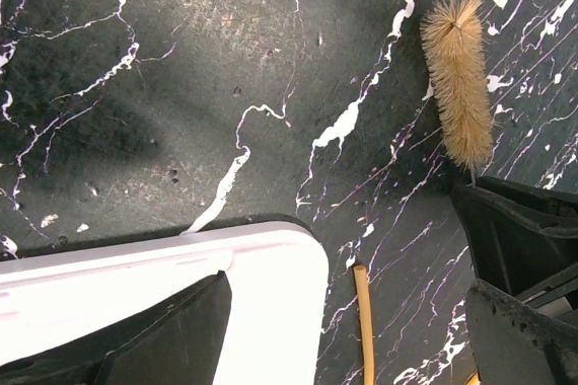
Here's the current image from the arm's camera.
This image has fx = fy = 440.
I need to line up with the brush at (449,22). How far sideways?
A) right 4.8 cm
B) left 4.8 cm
A

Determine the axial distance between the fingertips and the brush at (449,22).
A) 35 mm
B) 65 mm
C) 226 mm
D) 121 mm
D

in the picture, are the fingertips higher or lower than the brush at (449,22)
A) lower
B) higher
A

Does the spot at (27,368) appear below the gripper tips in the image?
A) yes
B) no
A

